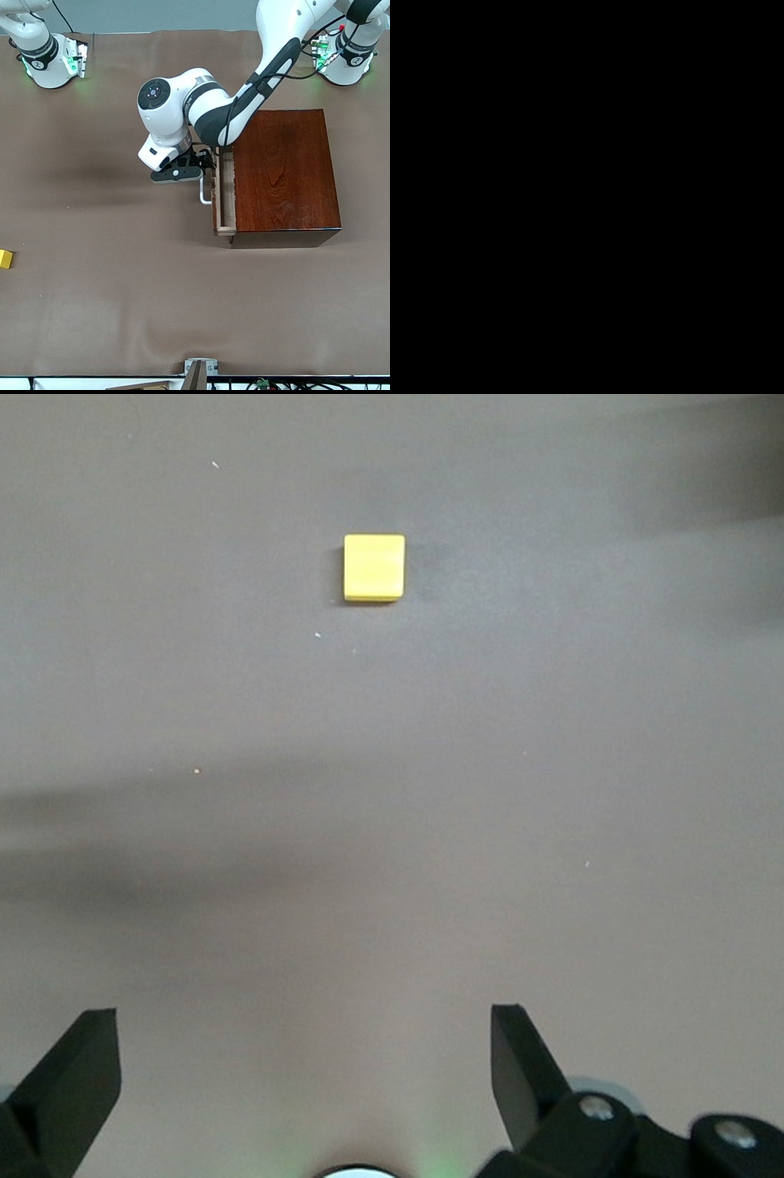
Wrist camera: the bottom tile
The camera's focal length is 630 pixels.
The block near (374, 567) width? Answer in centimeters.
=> 5.2
